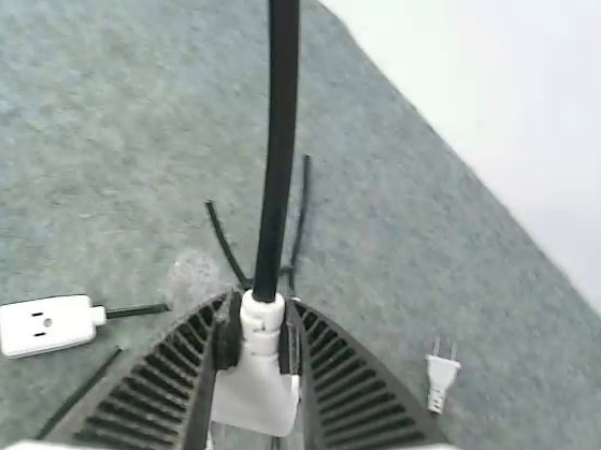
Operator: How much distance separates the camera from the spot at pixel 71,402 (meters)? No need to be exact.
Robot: About 0.29m
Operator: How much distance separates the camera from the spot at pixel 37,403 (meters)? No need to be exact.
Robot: About 0.29m
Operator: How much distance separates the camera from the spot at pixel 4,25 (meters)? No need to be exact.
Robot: About 0.37m
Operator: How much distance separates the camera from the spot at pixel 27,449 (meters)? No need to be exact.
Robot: About 0.07m
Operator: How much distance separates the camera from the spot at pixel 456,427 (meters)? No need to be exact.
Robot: About 0.35m
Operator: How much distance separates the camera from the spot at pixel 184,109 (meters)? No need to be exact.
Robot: About 0.38m
